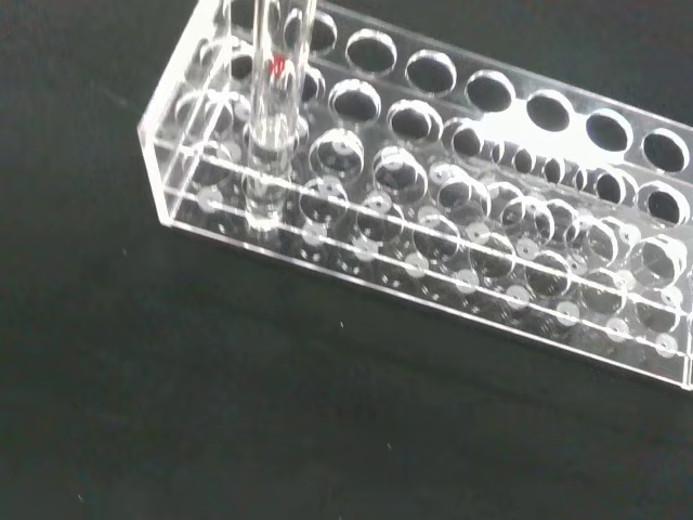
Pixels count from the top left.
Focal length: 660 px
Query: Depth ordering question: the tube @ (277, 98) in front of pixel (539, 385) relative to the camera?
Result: Yes
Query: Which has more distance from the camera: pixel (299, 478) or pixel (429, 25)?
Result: Pixel (429, 25) is further away.
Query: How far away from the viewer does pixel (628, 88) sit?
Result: The depth is 14.0 inches.
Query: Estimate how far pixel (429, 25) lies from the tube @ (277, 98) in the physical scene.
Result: About 6.5 inches, straight-line.
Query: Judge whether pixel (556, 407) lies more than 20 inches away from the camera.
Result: No
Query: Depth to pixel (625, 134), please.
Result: Roughly 10.2 inches from the viewpoint.
